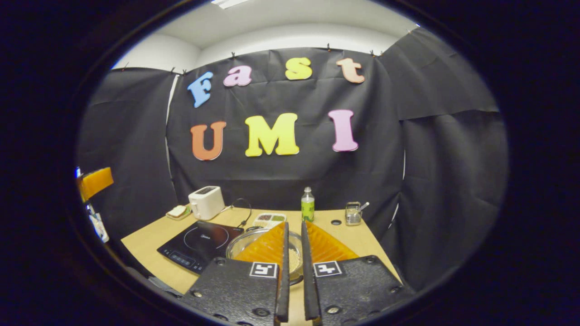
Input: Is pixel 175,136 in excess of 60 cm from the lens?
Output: Yes
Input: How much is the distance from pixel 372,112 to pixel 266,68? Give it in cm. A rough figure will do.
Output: 83 cm
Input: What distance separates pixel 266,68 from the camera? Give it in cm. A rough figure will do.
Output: 83 cm
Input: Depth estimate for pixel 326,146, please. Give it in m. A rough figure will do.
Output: 0.90 m
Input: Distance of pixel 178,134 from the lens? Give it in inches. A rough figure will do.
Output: 35 in
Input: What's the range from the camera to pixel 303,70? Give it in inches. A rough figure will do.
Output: 33 in
